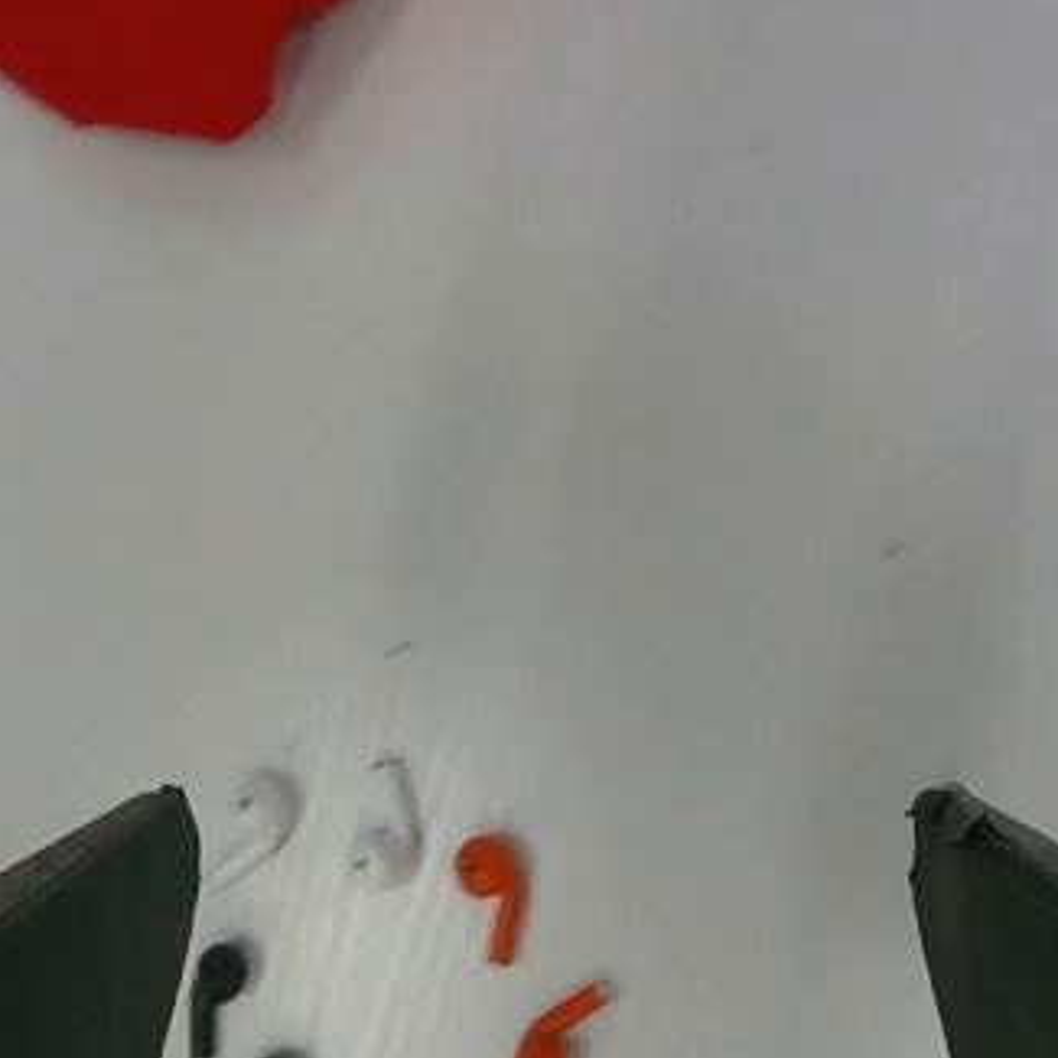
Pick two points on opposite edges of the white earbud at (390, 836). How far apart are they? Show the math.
Actual size: about 3.0 cm
Edge pixels: (374, 890), (409, 775)
Size in the image = sqrt((409 - 374)^2 + (890 - 775)^2) = 120 px
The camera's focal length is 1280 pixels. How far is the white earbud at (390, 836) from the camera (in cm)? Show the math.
Depth = focal length * actual size / size in the image = 1280 * 3.0 / 120 = 32.0 cm
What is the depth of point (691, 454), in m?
0.32
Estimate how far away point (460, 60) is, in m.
0.34
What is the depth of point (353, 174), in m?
0.34
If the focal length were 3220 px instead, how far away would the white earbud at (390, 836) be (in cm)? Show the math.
Depth = focal length * actual size / size in the image = 3220 * 3.0 / 120 = 80.5 cm
